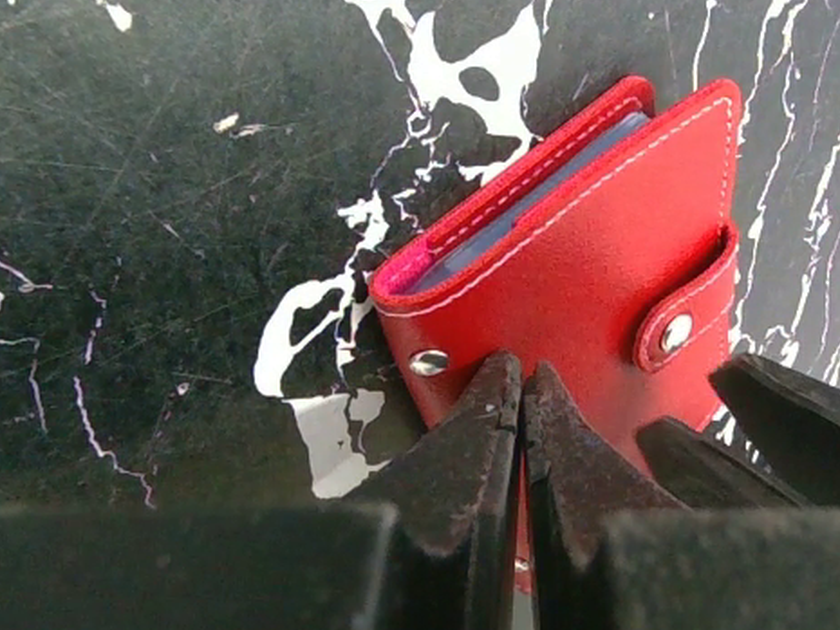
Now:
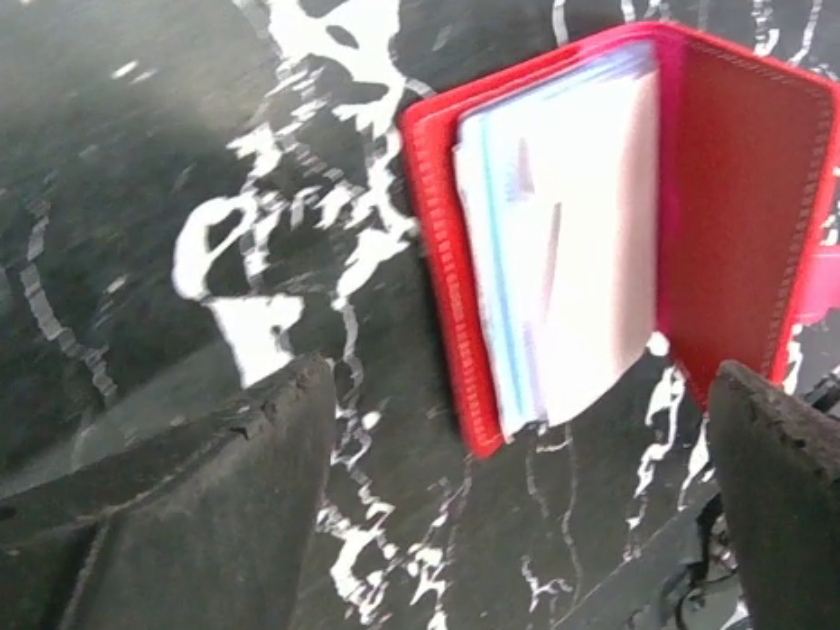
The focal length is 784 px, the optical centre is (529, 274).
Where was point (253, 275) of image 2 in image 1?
[339, 367]
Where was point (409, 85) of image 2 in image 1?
[534, 142]
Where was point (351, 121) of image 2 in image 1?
[475, 182]
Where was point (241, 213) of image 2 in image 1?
[337, 295]
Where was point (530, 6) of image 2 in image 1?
[672, 51]
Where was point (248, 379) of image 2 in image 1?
[318, 491]
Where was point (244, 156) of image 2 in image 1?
[354, 225]
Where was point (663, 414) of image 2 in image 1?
hidden
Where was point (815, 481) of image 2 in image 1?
on the gripper
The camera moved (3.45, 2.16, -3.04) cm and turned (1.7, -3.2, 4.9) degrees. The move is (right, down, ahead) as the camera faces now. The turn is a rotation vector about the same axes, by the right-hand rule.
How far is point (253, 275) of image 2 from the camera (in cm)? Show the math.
Same point in image 1: (339, 367)
Lens distortion: small
Corrected for the turn = (339, 367) rotated by (-1.7, 3.2, -4.9) degrees = (394, 403)
Shift in x = 394 - 253 = 141 px
Pixels from centre = 394 - 529 = -135 px
Depth = (focal length * move right - pixels from centre * move ahead) / shift = (784 * 3.45 - (-135) * (-3.04)) / 141 = (2704.8 - 410.4) / 141 = 2294.4 / 141 = 16.3 cm
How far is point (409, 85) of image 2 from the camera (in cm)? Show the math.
Same point in image 1: (534, 142)
Lens distortion: small
Corrected for the turn = (534, 142) rotated by (-1.7, 3.2, -4.9) degrees = (567, 164)
Shift in x = 567 - 409 = 158 px
Pixels from centre = 567 - 529 = 38 px
Depth = (focal length * move right - pixels from centre * move ahead) / shift = (784 * 3.45 - 38 * (-3.04)) / 158 = (2704.8 - (-115.52)) / 158 = 2820.32 / 158 = 17.9 cm
